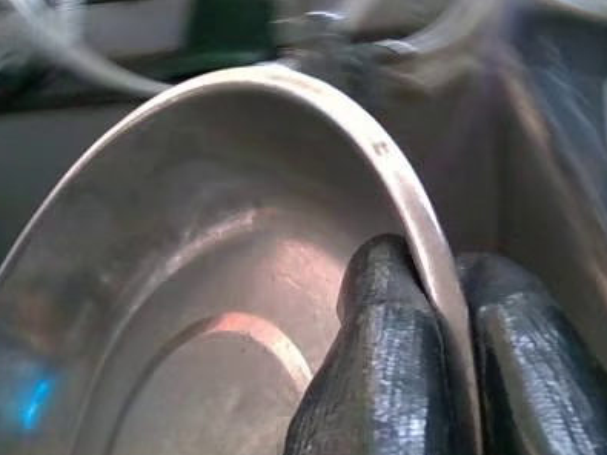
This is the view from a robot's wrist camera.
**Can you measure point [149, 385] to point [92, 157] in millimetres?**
about 68 millimeters

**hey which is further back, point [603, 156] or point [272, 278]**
point [603, 156]

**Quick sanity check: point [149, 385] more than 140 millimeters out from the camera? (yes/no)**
yes

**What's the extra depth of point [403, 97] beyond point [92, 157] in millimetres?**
about 93 millimeters

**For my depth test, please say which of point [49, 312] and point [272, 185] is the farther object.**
point [49, 312]

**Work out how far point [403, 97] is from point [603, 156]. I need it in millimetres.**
about 88 millimeters

